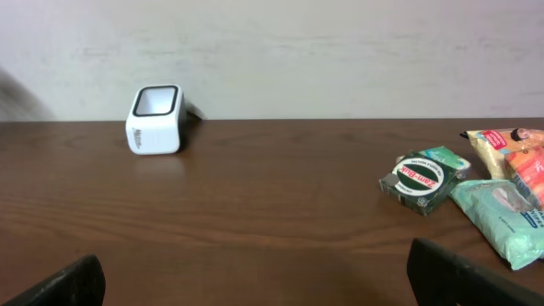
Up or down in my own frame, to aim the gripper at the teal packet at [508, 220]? For pointing at the teal packet at [508, 220], the required vertical shift in the end effector's frame is down.
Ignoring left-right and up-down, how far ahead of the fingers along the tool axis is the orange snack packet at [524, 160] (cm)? In the pointing direction, the distance still to close between the jaws and the orange snack packet at [524, 160] is 23.7 cm.
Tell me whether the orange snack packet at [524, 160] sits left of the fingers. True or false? false
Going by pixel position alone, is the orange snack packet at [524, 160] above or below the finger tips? The orange snack packet at [524, 160] appears above the finger tips in the photo.
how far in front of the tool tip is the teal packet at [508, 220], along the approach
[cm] Along where the gripper points, the separation between its tips and the teal packet at [508, 220] is 17.0 cm.
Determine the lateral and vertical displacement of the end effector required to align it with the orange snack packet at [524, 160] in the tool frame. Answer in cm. In gripper coordinates, pointing the fingers straight at the orange snack packet at [524, 160] calls for a shift of 31.3 cm right and 6.4 cm down.
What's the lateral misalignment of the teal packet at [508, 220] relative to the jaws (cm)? The left-right offset of the teal packet at [508, 220] with respect to the end effector is 25.4 cm right.
